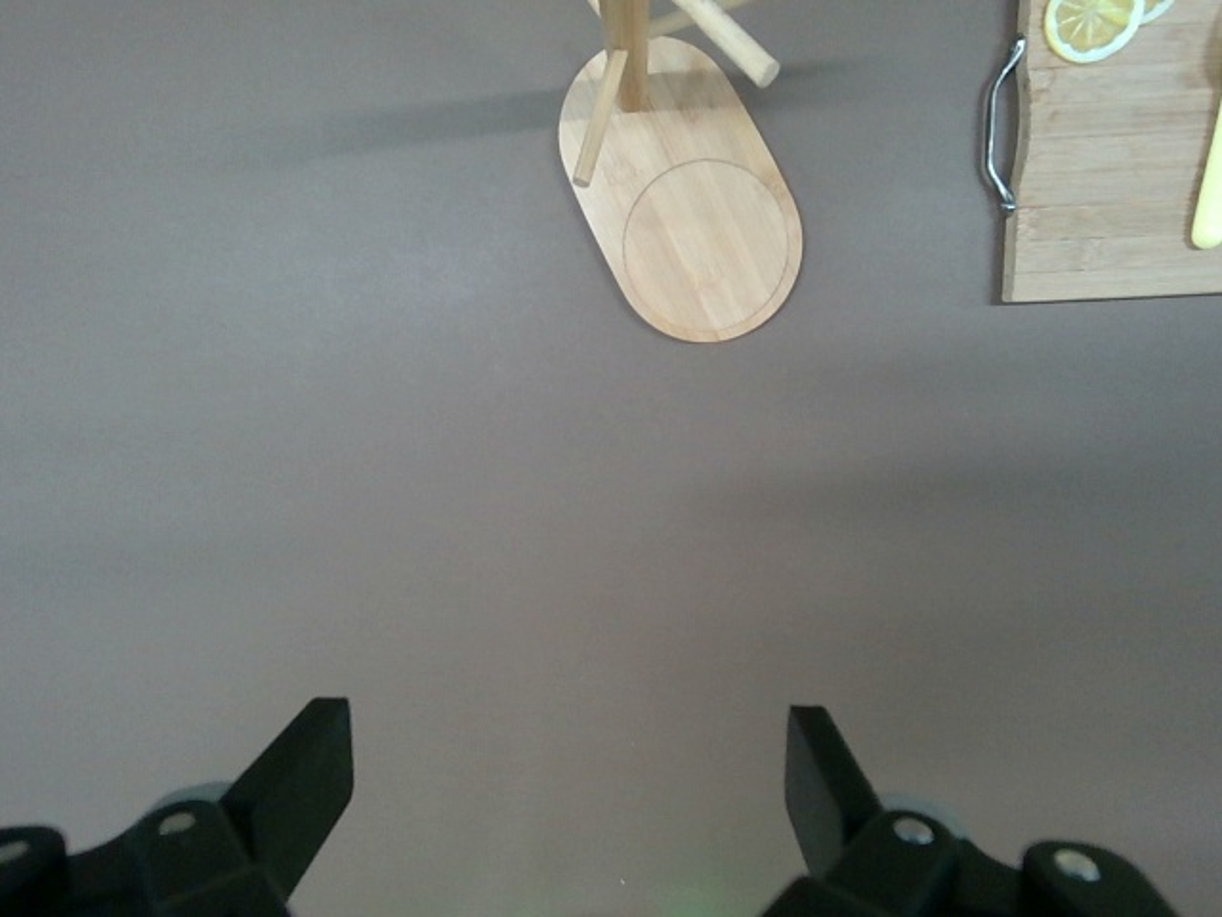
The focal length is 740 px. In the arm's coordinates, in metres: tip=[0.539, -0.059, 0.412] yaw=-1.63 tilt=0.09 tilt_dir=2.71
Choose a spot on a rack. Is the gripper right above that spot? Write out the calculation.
Rack: pixel (707, 213)
Where the gripper would land: (621, 454)
Gap right in the image ≈ 0.065 m
Gap up in the image ≈ 0.177 m
Image right, in the arm's axes = (cos(yaw), sin(yaw)) = (cos(-1.63), sin(-1.63)) = (-0.059, -0.998)
Image up, in the arm's axes = (-sin(yaw), cos(yaw)) = (0.998, -0.059)
Move = gap right × image right + gap up × image up = 0.065 × (-0.059, -0.998) + 0.177 × (0.998, -0.059) = (0.173, -0.075) m
New position = tip + move = (0.539, -0.059) + (0.173, -0.075) = (0.712, -0.134) m
Length of the move = √(0.173² + (-0.075)²) = 0.189 m
Lined up (within 0.02 m)? 0.189 ≥ 0.02, so no
